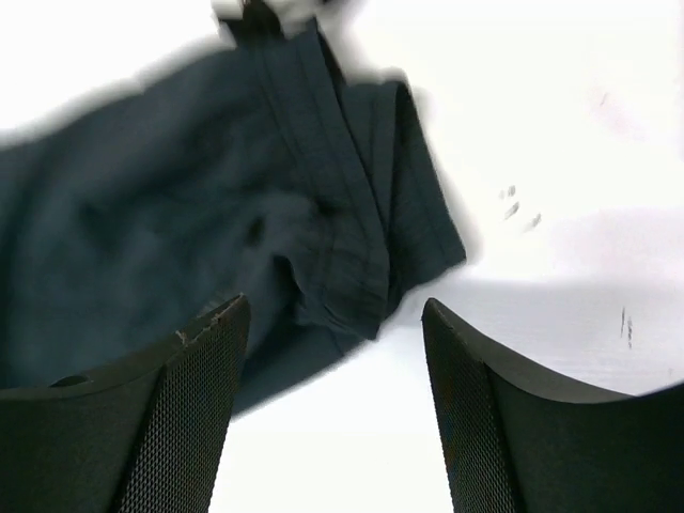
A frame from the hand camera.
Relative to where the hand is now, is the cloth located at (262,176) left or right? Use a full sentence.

From the hand's current position, the cloth located at (262,176) is to the left.

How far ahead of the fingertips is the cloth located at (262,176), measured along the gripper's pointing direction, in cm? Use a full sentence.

In the pointing direction, the distance still to close between the jaws and the cloth located at (262,176) is 10.9 cm.

